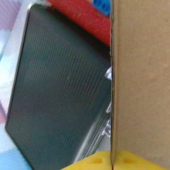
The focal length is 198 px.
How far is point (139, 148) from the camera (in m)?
0.12
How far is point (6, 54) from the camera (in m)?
0.52
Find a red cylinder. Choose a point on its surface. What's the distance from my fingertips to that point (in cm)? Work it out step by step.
Where the fingertips would meet: pixel (113, 161), depth ≈ 9.3 cm
Red cylinder: pixel (79, 11), depth ≈ 27.8 cm
Ahead = object depth - fingertip depth = 27.8 - 9.3 = 18.5 cm
Right of the fingertips ≈ -4.6 cm
Down from the fingertips ≈ -14.2 cm
Distance = √(ahead² + right² + down²) = √(18.5² + (-4.6)² + (-14.2)²) = 23.8 cm
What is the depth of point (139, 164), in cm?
7.5
